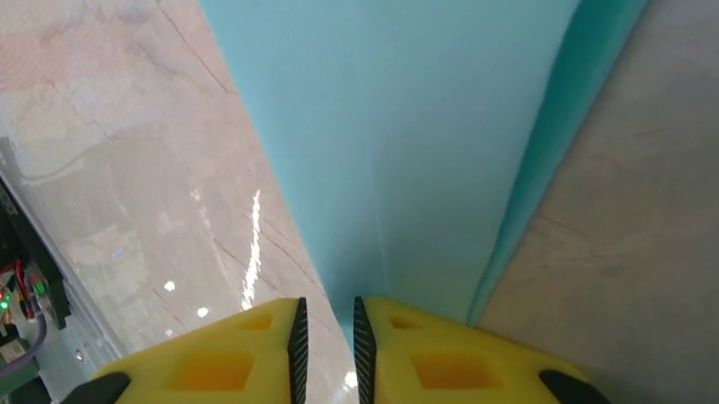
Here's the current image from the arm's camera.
How much should the end effector move right or left, up or down, and forward or back to get to the turquoise sheet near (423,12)? I need it in centimetres. Positive means left and up and forward.
Answer: (-1.2, 6.0, -0.3)
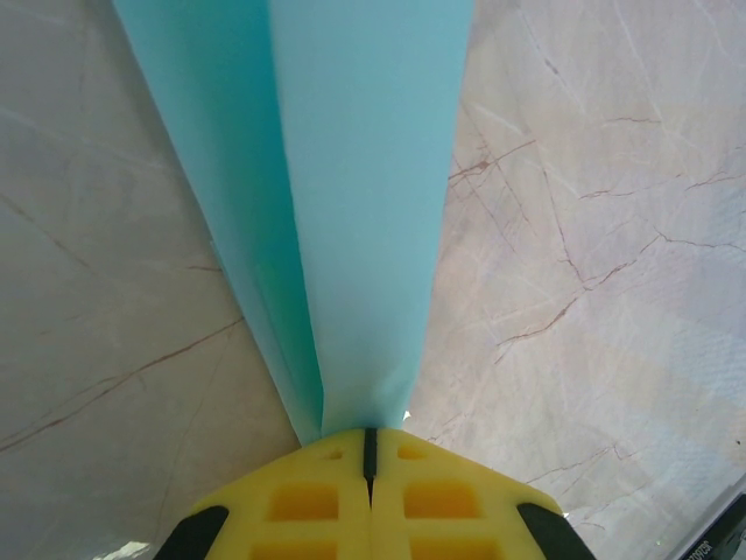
How much should the end effector move right or left, up or down, and forward or back to get to the creased turquoise sheet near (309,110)? I need it in centimetres. Count left and up and forward as positive.
Answer: (0.9, 6.6, -0.2)
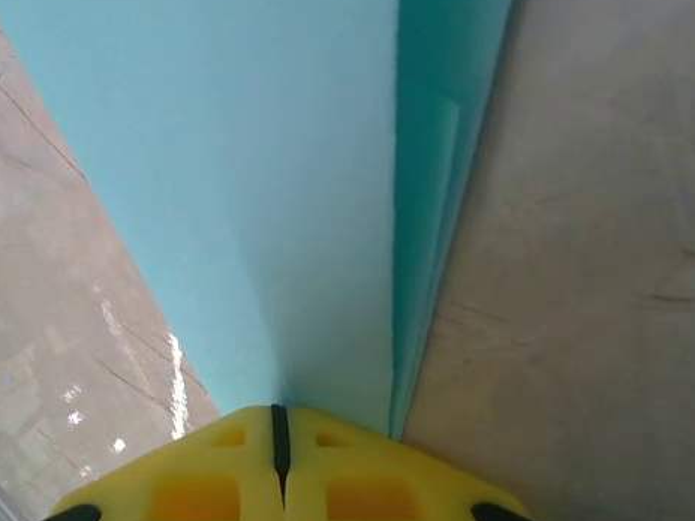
How much should the end effector move right or left, up or down, and forward or back to get to the turquoise sheet near (201,14)? I need it in centimetres. Positive means left and up and forward.
Answer: (1.1, 6.3, 0.7)
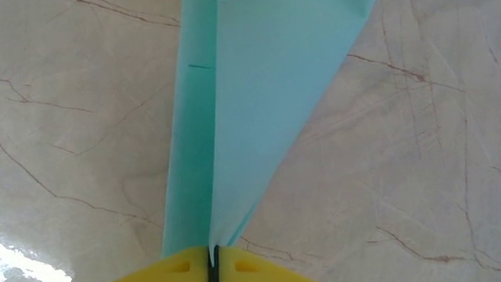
How much should the end effector move right or left, up or down, and forward or back to get to the thin turquoise paper sheet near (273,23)? I need it in centimetres. Use signs: + is left and up and forward.
Answer: (-1.7, 5.2, 3.7)
